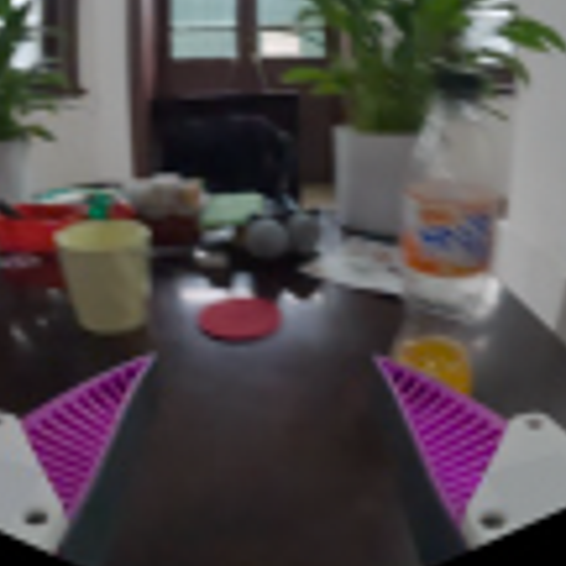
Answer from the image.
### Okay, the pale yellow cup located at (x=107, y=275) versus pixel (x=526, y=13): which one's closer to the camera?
I'd say the pale yellow cup located at (x=107, y=275).

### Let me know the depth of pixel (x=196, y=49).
3.19m, roughly.

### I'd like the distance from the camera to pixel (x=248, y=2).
The depth is 3.02m.

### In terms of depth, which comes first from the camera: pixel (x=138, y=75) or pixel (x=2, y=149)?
Pixel (x=2, y=149) is nearer the lens.

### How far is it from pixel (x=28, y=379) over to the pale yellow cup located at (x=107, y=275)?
I'd say 0.11m.

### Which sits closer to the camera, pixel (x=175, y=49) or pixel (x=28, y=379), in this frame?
Pixel (x=28, y=379) is in front.

